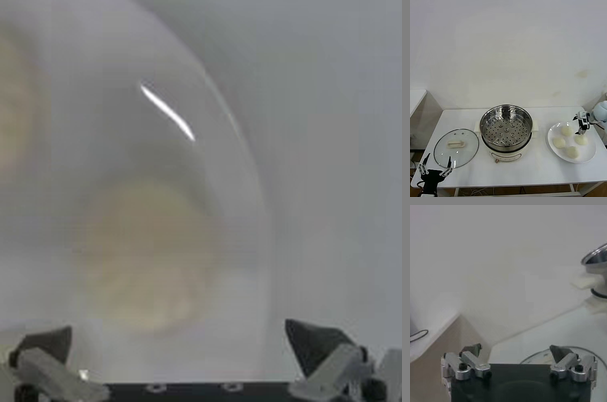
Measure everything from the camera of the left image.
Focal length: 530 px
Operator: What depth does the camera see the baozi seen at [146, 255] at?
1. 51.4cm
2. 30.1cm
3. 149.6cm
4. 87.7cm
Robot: 2
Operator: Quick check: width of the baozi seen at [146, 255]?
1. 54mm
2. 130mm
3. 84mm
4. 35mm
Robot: 3
